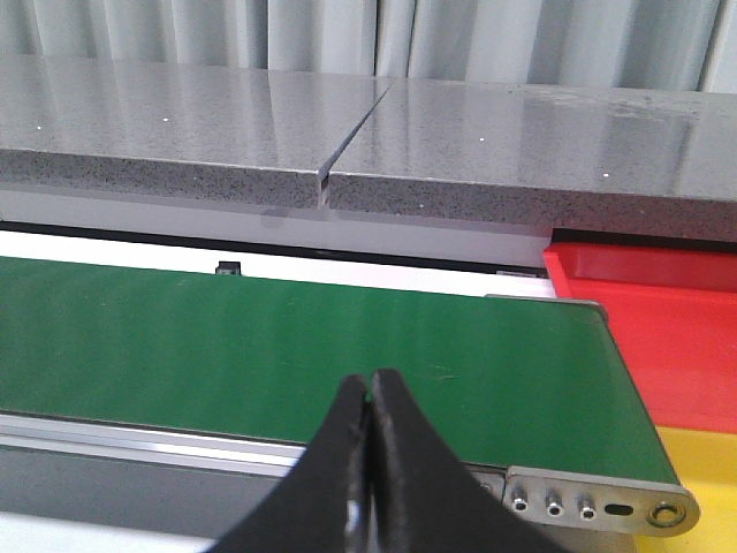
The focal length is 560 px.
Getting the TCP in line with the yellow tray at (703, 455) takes 19.1 cm right and 14.6 cm down.
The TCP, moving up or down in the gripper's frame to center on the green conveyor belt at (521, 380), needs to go 9.4 cm down.
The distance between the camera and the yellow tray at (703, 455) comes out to 32.5 cm.
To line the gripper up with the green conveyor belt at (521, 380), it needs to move 8.1 cm right.
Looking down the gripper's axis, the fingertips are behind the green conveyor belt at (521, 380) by 16.2 cm.
